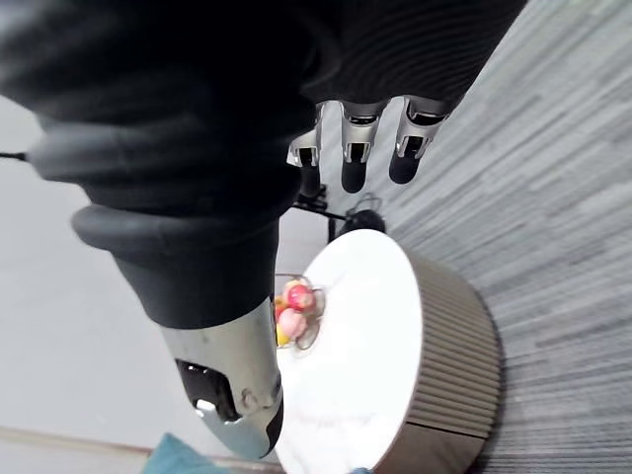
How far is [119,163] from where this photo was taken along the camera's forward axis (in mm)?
50

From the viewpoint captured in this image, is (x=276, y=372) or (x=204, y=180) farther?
(x=276, y=372)

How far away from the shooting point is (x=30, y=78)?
4.3 cm

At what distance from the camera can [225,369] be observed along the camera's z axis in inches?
3.09

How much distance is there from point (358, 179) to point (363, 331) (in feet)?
1.61

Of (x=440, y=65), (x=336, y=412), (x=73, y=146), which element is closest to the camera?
(x=73, y=146)

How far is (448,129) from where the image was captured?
35.91 inches

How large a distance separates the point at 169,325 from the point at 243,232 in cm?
3.3

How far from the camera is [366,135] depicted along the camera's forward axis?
15.8 centimetres

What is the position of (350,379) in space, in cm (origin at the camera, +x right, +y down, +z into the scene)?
(8.5, 26.6, 60.5)

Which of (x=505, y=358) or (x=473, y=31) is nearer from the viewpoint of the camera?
(x=473, y=31)

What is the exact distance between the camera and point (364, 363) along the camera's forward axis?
1.958ft

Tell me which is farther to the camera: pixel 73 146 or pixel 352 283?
pixel 352 283

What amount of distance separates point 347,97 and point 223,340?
0.230ft

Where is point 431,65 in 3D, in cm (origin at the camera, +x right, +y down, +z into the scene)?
(2.9, -4.4, 7.1)

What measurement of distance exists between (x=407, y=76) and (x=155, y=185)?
2.51 inches

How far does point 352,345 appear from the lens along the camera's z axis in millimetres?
636

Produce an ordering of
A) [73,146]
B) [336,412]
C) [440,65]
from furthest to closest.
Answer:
[336,412], [440,65], [73,146]

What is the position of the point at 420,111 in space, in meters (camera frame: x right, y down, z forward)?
(0.044, -0.054, 0.117)

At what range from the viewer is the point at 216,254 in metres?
0.06

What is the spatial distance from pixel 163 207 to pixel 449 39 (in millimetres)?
70

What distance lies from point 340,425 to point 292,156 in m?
0.58

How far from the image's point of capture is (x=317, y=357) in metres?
0.69
